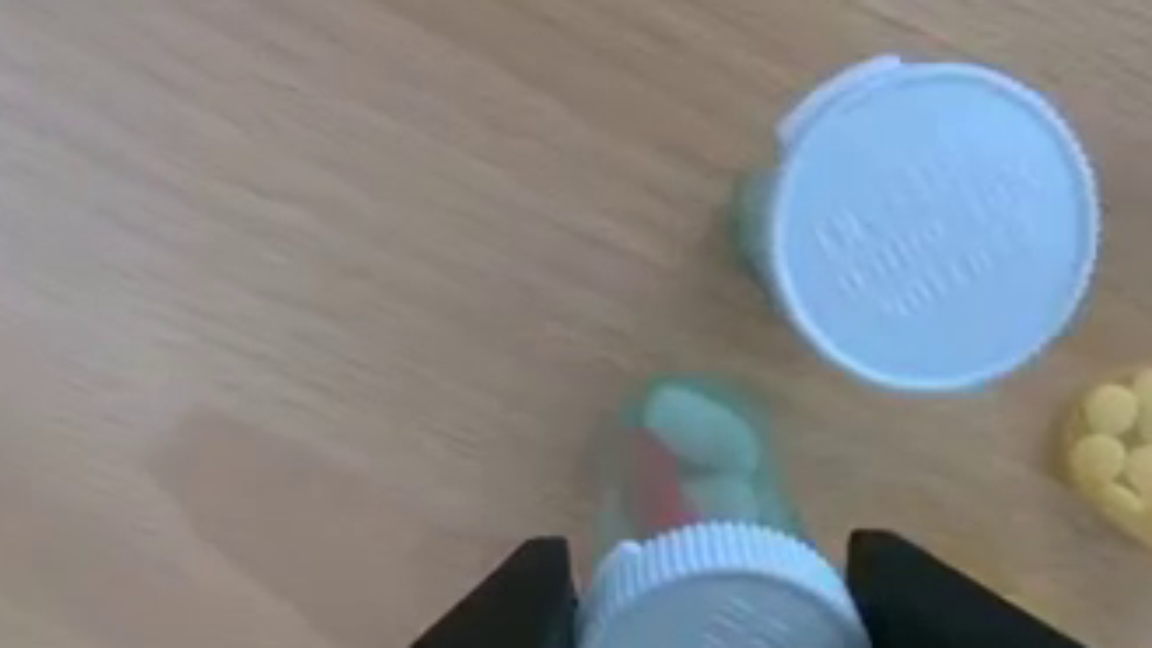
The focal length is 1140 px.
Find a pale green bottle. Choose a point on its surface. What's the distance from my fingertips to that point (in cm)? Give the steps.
Where the fingertips would meet: pixel (724, 579), depth ~ 10.9 cm
Pale green bottle: pixel (933, 218), depth ~ 8.8 cm
Ahead = object depth - fingertip depth = 8.8 - 10.9 = -2.1 cm
Right of the fingertips ~ 1.4 cm
Down from the fingertips ~ -3.1 cm
Straight-line distance = sqrt(ahead**2 + right**2 + down**2) = sqrt((-2.1)**2 + 1.4**2 + (-3.1)**2) = 4.0 cm
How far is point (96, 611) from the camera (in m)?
0.16
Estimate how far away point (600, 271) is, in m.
0.15
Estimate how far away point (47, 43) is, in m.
0.14
